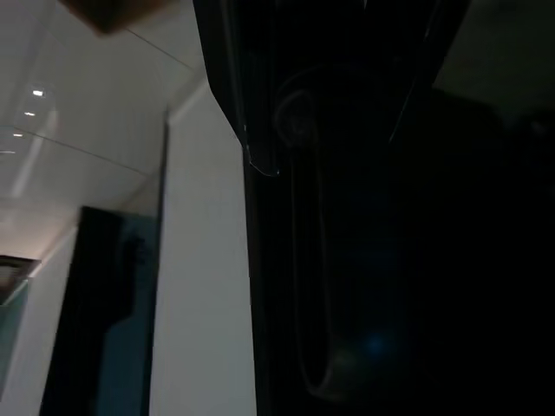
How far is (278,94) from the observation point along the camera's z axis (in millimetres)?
66

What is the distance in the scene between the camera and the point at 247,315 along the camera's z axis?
1.803 ft

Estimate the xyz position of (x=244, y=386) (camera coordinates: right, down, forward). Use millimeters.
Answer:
(-47, 261, 512)

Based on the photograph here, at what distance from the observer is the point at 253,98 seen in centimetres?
6.6

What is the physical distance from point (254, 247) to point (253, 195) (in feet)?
0.32

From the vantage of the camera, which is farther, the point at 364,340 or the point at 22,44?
the point at 22,44

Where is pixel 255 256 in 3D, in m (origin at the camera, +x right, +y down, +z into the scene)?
(-0.036, 0.073, 0.578)

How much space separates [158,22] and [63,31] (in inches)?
8.53

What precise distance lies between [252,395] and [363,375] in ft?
1.66

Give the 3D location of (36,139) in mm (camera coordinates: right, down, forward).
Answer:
(-741, -227, 1053)

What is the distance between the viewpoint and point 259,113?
0.07 m

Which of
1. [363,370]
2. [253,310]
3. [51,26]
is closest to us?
[363,370]

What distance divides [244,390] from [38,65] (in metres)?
0.89

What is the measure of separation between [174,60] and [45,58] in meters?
0.30

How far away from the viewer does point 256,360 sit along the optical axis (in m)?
0.51

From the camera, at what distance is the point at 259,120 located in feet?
0.23

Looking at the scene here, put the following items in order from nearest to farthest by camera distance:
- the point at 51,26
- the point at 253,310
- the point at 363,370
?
the point at 363,370 → the point at 253,310 → the point at 51,26

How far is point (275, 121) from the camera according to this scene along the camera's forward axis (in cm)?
6.9

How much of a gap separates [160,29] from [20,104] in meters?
0.47

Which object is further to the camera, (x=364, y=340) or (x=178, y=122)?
(x=178, y=122)

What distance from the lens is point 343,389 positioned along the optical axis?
0.06m

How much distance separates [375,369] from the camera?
0.05 m

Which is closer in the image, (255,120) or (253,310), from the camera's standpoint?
(255,120)
